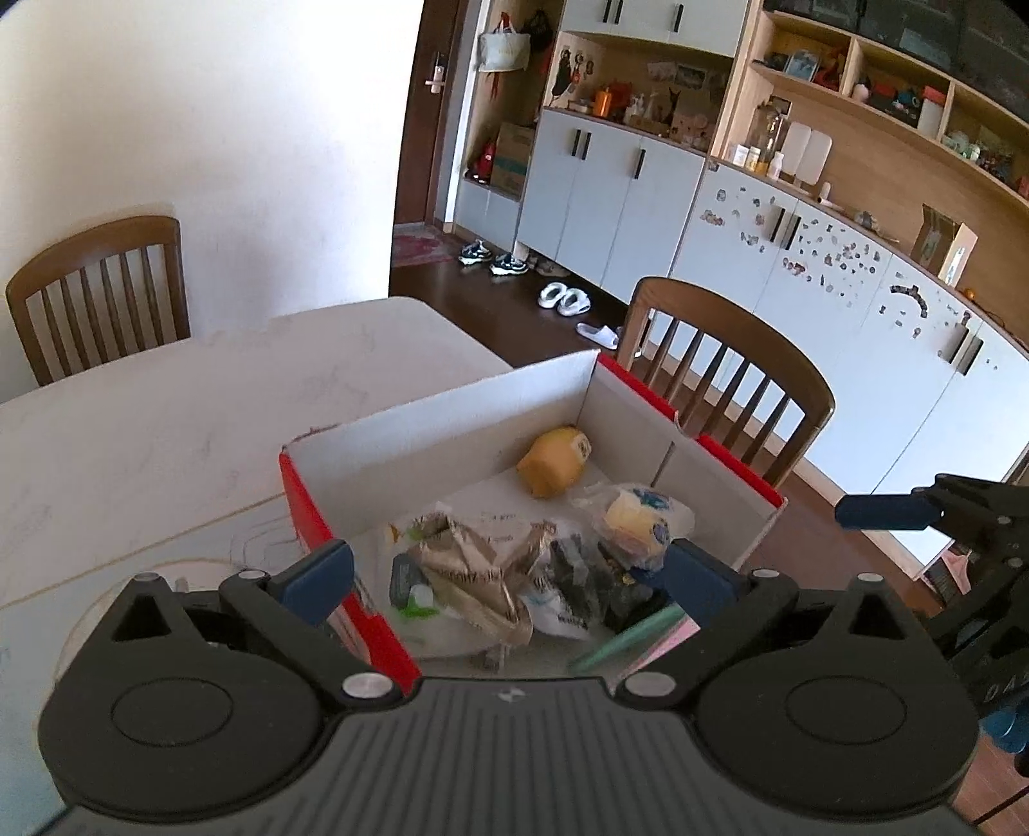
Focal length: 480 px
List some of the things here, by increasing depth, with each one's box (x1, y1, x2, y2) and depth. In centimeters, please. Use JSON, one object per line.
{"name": "clear plastic food bag", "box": [572, 484, 695, 571], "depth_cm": 33.7}
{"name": "red and white box", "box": [280, 352, 785, 691], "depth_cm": 37.7}
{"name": "wooden chair", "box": [617, 278, 835, 486], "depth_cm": 79.0}
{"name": "white cabinet", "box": [807, 258, 979, 493], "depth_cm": 134.3}
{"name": "white cabinet", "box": [601, 138, 704, 304], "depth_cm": 182.4}
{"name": "white cabinet", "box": [554, 122, 641, 284], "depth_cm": 196.1}
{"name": "white slipper", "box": [576, 322, 619, 350], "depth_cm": 221.2}
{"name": "white cabinet", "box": [517, 111, 590, 259], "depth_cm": 222.0}
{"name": "white tote bag", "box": [478, 12, 531, 73], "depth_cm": 223.3}
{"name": "brown cardboard box", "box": [491, 123, 534, 199], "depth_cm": 236.9}
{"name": "white slipper", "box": [557, 289, 591, 317], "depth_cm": 239.0}
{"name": "white slipper", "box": [538, 282, 569, 309], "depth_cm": 240.3}
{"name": "black sneaker", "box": [491, 253, 529, 276], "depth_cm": 259.1}
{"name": "black sneaker", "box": [458, 239, 493, 266], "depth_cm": 266.7}
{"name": "red doormat", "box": [391, 224, 460, 268], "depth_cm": 279.6}

